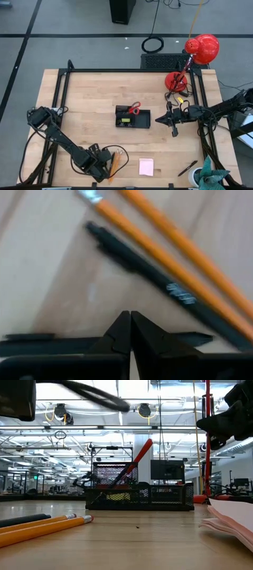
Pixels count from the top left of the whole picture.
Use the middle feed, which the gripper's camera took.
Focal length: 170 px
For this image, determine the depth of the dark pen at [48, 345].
around 9.9cm

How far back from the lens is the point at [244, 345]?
around 11.7cm

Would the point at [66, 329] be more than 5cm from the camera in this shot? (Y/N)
Y

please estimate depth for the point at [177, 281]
around 11.6cm

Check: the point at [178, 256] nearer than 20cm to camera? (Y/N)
Y

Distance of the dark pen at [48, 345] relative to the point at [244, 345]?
around 12.6cm

